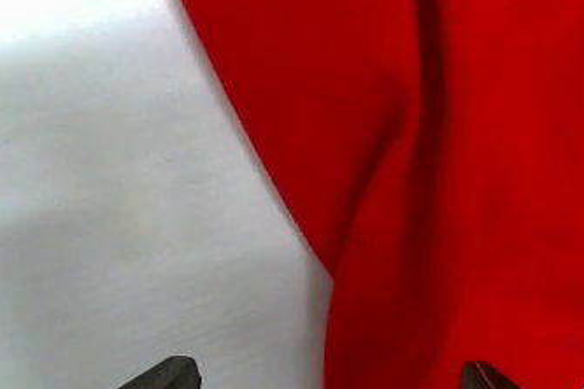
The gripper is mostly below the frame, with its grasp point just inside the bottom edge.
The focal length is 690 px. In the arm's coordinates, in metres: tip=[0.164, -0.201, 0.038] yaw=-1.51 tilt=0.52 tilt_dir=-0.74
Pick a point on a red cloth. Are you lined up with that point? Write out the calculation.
Red cloth: pixel (556, 111)
Spot straight below the gripper: (286, 313)
Offset right in the picture ≈ 0.071 m
Offset up in the picture ≈ 0.044 m
Picture right, in the arm's axes = (cos(yaw), sin(yaw)) = (cos(-1.51), sin(-1.51)) = (0.061, -0.998)
Picture up, in the arm's axes = (-sin(yaw), cos(yaw)) = (0.998, 0.061)
Move = offset right × picture right + offset up × picture up = 0.071 × (0.061, -0.998) + 0.044 × (0.998, 0.061) = (0.048, -0.068) m
Goal = tip + move = (0.164, -0.201) + (0.048, -0.068) = (0.212, -0.269) m
Length of the move = √(0.048² + (-0.068)²) = 0.083 m
Lined up (within 0.02 m)? 0.083 ≥ 0.02, so no
